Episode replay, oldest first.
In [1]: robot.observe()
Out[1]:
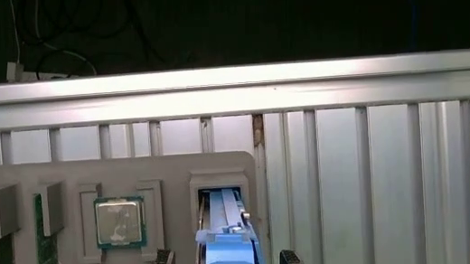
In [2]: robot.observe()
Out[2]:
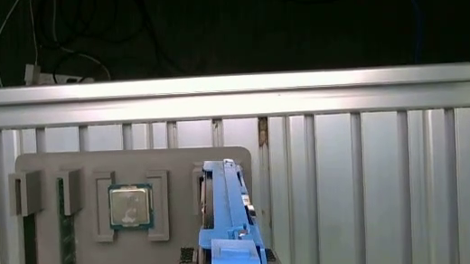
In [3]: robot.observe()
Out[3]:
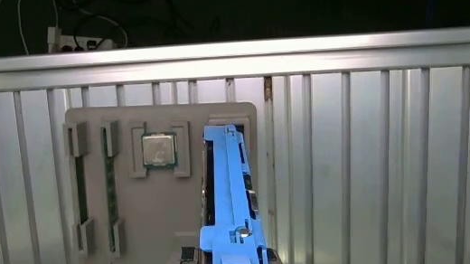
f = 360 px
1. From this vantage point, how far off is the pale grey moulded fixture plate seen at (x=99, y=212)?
Somewhere near 0.40m.
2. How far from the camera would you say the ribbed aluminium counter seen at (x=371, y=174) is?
Looks like 0.38m.
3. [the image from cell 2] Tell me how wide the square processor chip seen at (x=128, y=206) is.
About 0.04m across.
